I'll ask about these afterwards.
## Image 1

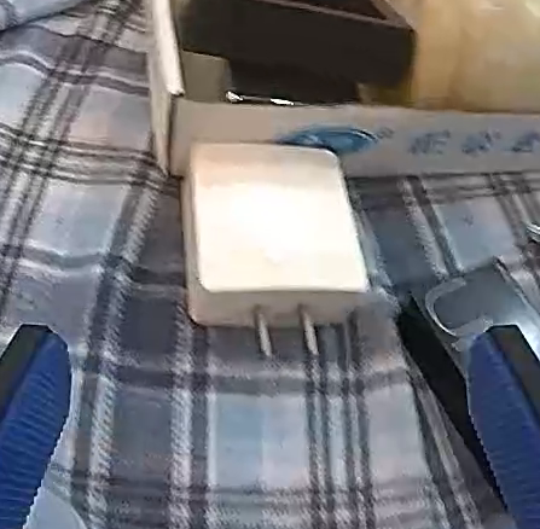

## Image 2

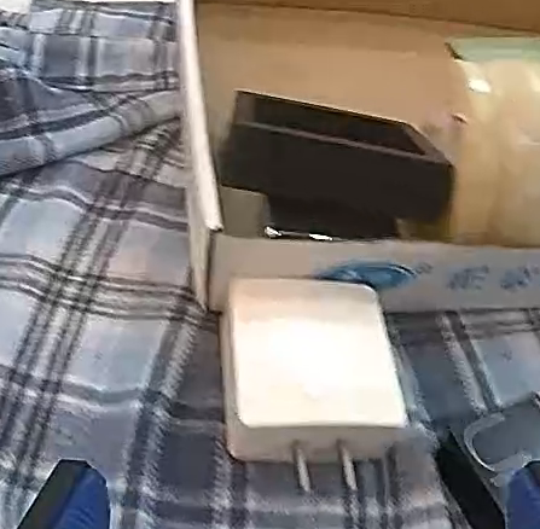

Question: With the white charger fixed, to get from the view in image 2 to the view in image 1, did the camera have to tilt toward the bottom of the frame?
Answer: yes

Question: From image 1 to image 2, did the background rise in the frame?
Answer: no

